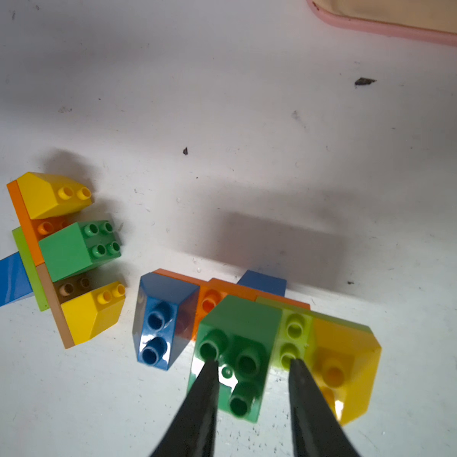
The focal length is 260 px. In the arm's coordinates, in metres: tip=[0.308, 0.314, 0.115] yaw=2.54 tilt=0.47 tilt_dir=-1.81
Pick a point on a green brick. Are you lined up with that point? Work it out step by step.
Green brick: at (241, 336)
Spot straight below the gripper: (252, 372)
Error right in the picture ≈ -0.004 m
Error up in the picture ≈ 0.012 m
Picture right, in the arm's axes = (cos(yaw), sin(yaw)) = (cos(2.54), sin(2.54)) = (-0.824, 0.566)
Picture up, in the arm's axes = (-sin(yaw), cos(yaw)) = (-0.566, -0.824)
Move = error right × picture right + error up × picture up = -0.004 × (-0.824, 0.566) + 0.012 × (-0.566, -0.824) = (-0.003, -0.012) m
Goal = tip + move = (0.308, 0.314) + (-0.003, -0.012) = (0.305, 0.302) m
Length of the move = √((-0.003)² + (-0.012)²) = 0.012 m
Lined up (within 0.02 m)? 0.012 < 0.02, so yes
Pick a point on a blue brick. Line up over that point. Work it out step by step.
Blue brick: at (162, 316)
Spot straight below the gripper: (252, 372)
Error right in the picture ≈ -0.045 m
Error up in the picture ≈ 0.010 m
Picture right, in the arm's axes = (cos(yaw), sin(yaw)) = (cos(2.54), sin(2.54)) = (-0.824, 0.566)
Picture up, in the arm's axes = (-sin(yaw), cos(yaw)) = (-0.566, -0.824)
Move = error right × picture right + error up × picture up = -0.045 × (-0.824, 0.566) + 0.010 × (-0.566, -0.824) = (0.031, -0.034) m
Goal = tip + move = (0.308, 0.314) + (0.031, -0.034) = (0.339, 0.280) m
Length of the move = √(0.031² + (-0.034)²) = 0.046 m
Already lined up (within 0.02 m)? 0.046 ≥ 0.02, so no
